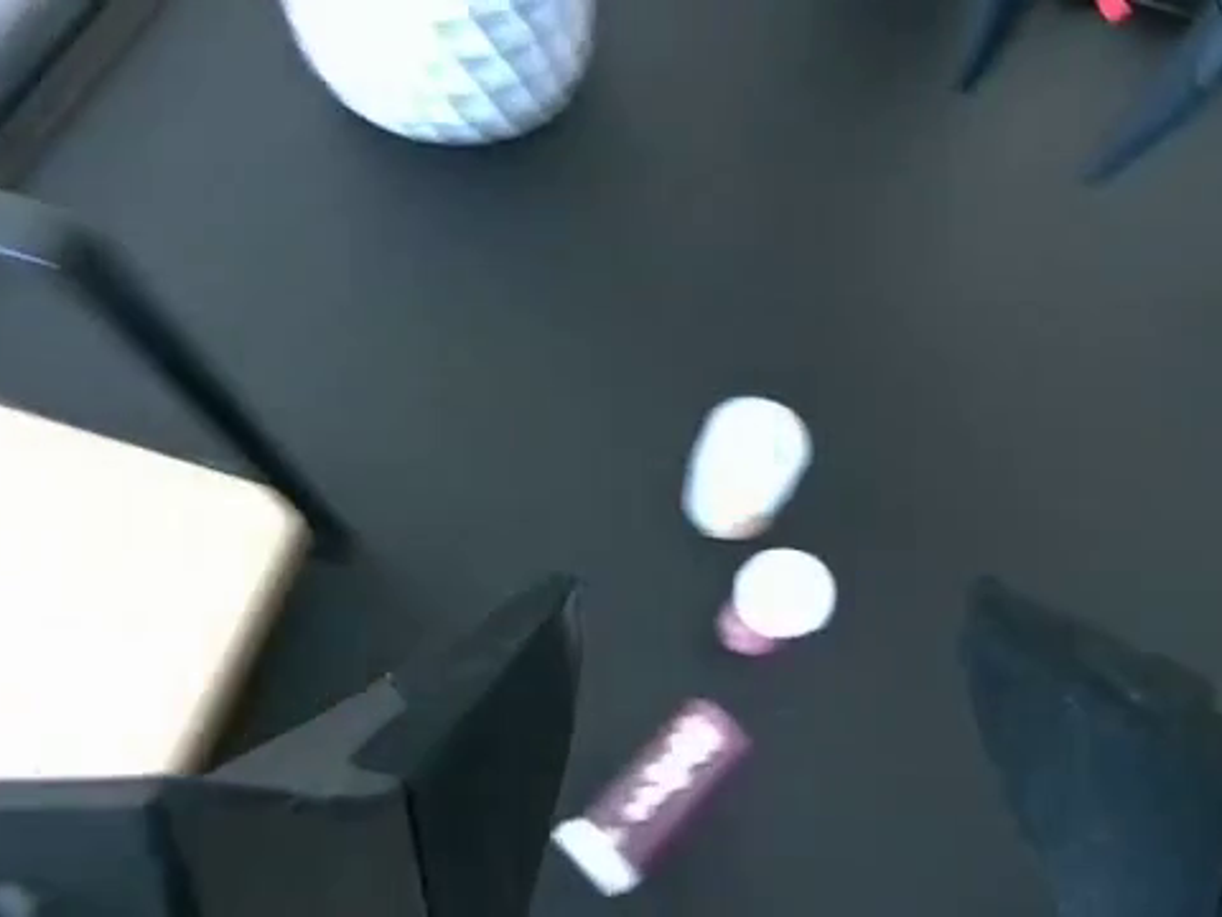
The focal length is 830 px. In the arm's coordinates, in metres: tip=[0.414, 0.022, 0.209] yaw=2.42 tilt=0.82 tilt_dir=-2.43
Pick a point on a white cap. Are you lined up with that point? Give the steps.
White cap: at (785, 582)
Going straight down, the gripper lands at: (656, 770)
Offset right in the image ≈ 0.034 m
Offset up in the image ≈ 0.050 m
Image right, in the arm's axes = (cos(yaw), sin(yaw)) = (cos(2.42), sin(2.42)) = (-0.751, 0.661)
Image up, in the arm's axes = (-sin(yaw), cos(yaw)) = (-0.661, -0.751)
Move = offset right × image right + offset up × image up = 0.034 × (-0.751, 0.661) + 0.050 × (-0.661, -0.751) = (-0.059, -0.015) m
New position = tip + move = (0.414, 0.022) + (-0.059, -0.015) = (0.355, 0.007) m
Distance to move = √((-0.059)² + (-0.015)²) = 0.061 m
Lined up (within 0.02 m)? 0.061 ≥ 0.02, so no
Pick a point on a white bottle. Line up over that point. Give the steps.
White bottle: at (456, 72)
Going straight down, the gripper lands at: (656, 770)
Offset right in the image ≈ -0.092 m
Offset up in the image ≈ 0.263 m
Image right, in the arm's axes = (cos(yaw), sin(yaw)) = (cos(2.42), sin(2.42)) = (-0.751, 0.661)
Image up, in the arm's axes = (-sin(yaw), cos(yaw)) = (-0.661, -0.751)
Move = offset right × image right + offset up × image up = -0.092 × (-0.751, 0.661) + 0.263 × (-0.661, -0.751) = (-0.105, -0.258) m
New position = tip + move = (0.414, 0.022) + (-0.105, -0.258) = (0.309, -0.236) m
Distance to move = √((-0.105)² + (-0.258)²) = 0.279 m
Lined up to begin with (within 0.02 m)? 0.279 ≥ 0.02, so no
